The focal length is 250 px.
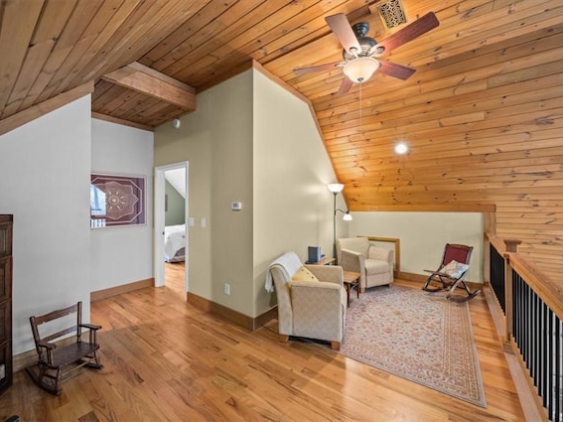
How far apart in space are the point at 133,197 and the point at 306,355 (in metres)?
3.58

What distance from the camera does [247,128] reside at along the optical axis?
2.90 metres

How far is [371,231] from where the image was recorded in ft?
16.7

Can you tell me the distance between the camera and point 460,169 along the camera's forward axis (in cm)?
363

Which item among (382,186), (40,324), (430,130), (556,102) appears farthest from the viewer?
(382,186)

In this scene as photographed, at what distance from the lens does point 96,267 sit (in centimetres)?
379

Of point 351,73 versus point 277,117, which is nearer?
point 351,73

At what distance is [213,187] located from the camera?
331 centimetres

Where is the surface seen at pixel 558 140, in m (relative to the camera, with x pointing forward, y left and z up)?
(2.81, -3.24, 0.82)

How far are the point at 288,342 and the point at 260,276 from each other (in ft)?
2.45

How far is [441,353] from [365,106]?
10.1ft

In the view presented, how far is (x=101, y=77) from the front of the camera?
2.72 meters

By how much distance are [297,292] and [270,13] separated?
8.22 ft

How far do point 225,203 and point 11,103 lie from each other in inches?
75.4

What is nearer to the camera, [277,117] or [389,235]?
[277,117]

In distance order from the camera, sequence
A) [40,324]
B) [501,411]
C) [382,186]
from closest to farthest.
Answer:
1. [501,411]
2. [40,324]
3. [382,186]

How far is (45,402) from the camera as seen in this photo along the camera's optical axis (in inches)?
73.8

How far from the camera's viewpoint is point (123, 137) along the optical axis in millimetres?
4100

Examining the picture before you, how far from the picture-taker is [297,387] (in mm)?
1953

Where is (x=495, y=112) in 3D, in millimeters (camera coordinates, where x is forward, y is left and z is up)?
(2909, -2565, 1173)

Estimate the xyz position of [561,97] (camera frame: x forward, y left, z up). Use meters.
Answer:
(2.55, -2.97, 1.20)

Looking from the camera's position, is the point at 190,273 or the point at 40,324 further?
the point at 190,273

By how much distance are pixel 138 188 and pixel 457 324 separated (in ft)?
16.2
